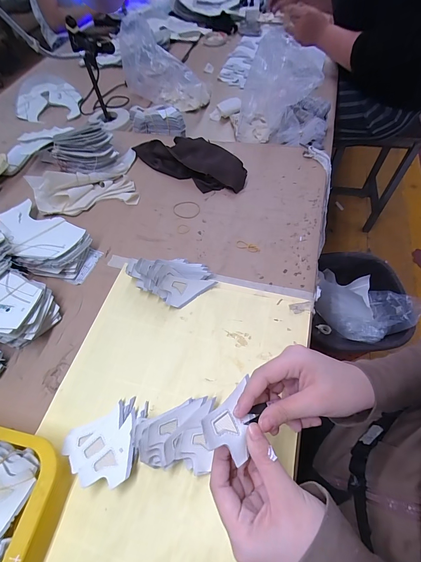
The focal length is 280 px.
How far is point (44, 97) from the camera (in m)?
0.875
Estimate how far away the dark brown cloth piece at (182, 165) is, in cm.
61.1
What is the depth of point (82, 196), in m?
0.536
